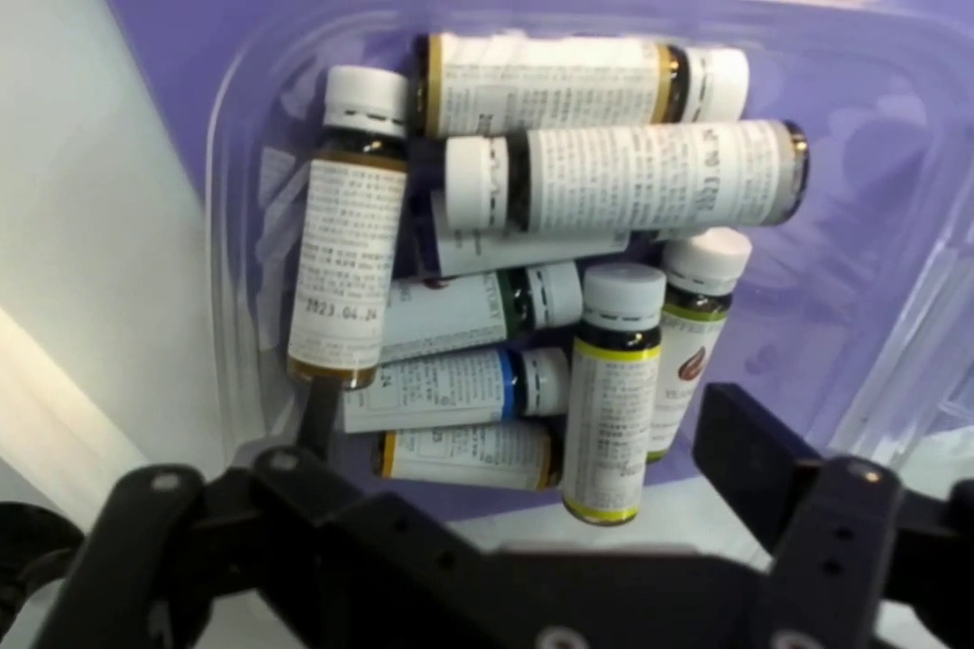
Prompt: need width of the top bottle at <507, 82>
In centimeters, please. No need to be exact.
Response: It measures about 2 centimeters.

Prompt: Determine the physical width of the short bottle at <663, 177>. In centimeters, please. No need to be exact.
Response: About 2 centimeters, judging by the image.

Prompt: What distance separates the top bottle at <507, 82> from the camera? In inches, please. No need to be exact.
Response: Estimated at 6 inches.

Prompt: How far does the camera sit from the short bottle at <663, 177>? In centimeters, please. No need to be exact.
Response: It's 14 centimeters away.

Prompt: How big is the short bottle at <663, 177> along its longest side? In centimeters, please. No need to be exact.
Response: About 8 centimeters.

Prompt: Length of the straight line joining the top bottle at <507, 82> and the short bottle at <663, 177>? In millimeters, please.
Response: About 40 millimeters, straight-line.

